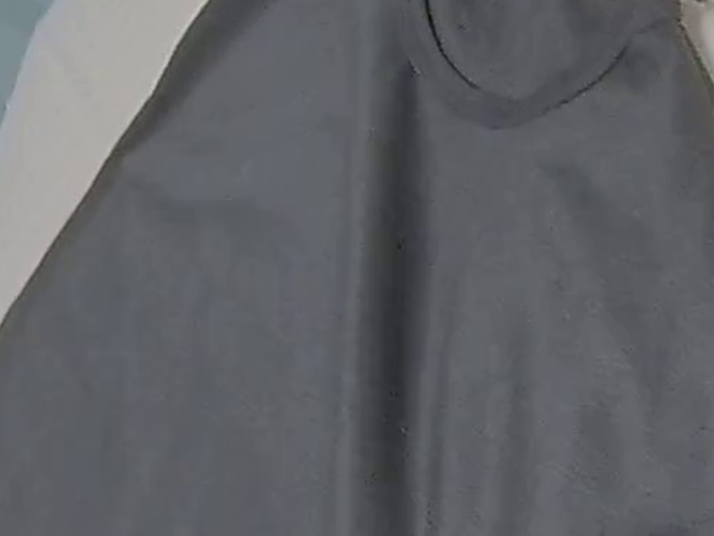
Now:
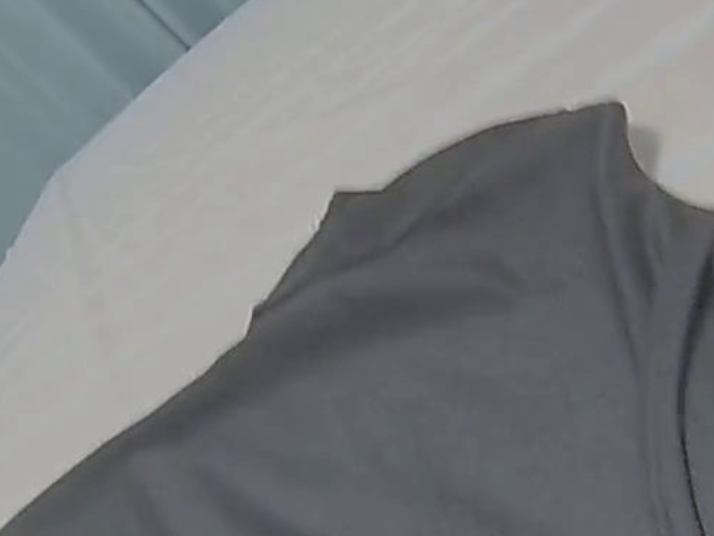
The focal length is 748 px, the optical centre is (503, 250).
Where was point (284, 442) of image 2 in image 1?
[223, 95]
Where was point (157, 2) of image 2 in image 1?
out of view
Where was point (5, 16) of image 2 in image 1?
out of view
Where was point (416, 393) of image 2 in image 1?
[300, 25]
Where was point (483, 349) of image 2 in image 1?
out of view
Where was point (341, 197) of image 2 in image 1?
out of view
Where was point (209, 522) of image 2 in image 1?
[179, 167]
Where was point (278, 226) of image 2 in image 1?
out of view
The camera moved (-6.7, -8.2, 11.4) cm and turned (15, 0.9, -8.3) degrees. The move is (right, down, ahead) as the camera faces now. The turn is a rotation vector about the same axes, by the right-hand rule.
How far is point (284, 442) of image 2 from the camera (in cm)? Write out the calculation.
Same point in image 1: (223, 95)
Lens distortion: too large to triangulate
Depth: about 29.8 cm
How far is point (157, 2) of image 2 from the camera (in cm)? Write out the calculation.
Same point in image 1: out of view, so can't triangulate
Depth: about 143.6 cm
